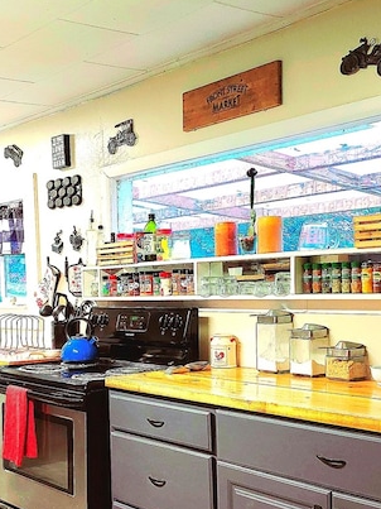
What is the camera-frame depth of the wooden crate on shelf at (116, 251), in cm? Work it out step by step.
Edge pixels: (96, 255), (136, 250)
Real size across the view ≈ 21.9 cm
Apparent size = √((136 − 96)² + (255 − 250)²) = 40 px
Focal length ≈ 740 px
Depth = focal length × real size / apparent size = 740 × 21.9 / 40 = 405.1 cm
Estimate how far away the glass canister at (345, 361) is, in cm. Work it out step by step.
Edge pixels: (325, 362), (369, 362)
Real size across the view ≈ 17.3 cm
Apparent size = 369 − 325 = 44 px
Depth = focal length × real size / apparent size = 740 × 17.3 / 44 = 291.0 cm
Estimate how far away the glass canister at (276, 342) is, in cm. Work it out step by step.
Edge pixels: (273, 310), (273, 374)
Real size across the view ≈ 27.6 cm
Apparent size = 374 − 310 = 64 px
Depth = focal length × real size / apparent size = 740 × 27.6 / 64 = 319.1 cm
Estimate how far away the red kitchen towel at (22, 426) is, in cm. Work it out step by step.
Edge pixels: (19, 387), (19, 467)
Real size across the view ≈ 37.6 cm
Apparent size = 467 − 387 = 80 px
Depth = focal length × real size / apparent size = 740 × 37.6 / 80 = 347.8 cm
